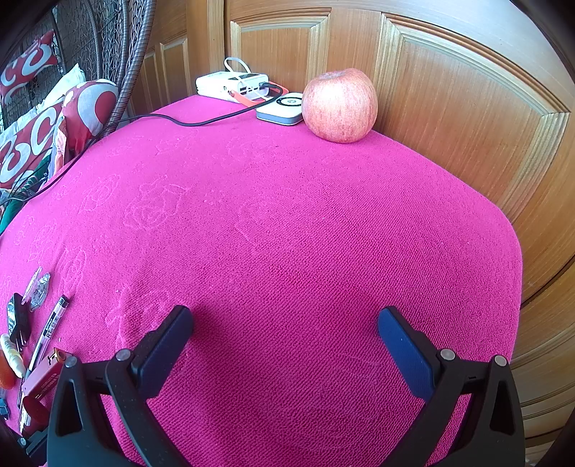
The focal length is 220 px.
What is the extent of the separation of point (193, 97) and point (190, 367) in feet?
1.491

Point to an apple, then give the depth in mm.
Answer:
(340, 106), 174 mm

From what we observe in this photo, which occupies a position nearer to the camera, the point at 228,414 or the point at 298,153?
the point at 228,414

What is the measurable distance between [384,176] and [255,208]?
123mm

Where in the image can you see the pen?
(50, 331)

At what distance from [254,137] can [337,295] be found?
0.192 meters

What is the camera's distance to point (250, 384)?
0.092 m

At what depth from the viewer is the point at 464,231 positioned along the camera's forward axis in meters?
0.150

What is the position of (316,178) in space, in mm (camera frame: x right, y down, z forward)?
(27, -54, 181)

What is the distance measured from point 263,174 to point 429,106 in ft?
0.700

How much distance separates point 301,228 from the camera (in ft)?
0.491

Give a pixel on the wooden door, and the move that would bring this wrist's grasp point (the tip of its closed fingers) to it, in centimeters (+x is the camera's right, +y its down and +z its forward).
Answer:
(449, 108), offset (18.7, -19.0, 3.5)

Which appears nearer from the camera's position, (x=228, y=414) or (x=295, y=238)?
(x=228, y=414)

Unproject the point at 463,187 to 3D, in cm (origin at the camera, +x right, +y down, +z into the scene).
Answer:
(20.4, -6.3, 18.7)

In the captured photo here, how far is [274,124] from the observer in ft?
0.805

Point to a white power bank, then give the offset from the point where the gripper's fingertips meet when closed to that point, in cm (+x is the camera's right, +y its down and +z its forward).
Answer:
(234,84), offset (-8.1, -28.4, 14.7)

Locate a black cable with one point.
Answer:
(202, 123)

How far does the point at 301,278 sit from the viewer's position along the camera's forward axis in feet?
0.419

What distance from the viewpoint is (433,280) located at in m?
0.125

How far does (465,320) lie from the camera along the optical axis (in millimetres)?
106

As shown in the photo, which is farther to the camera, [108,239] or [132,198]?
[132,198]

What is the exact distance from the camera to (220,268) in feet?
0.428
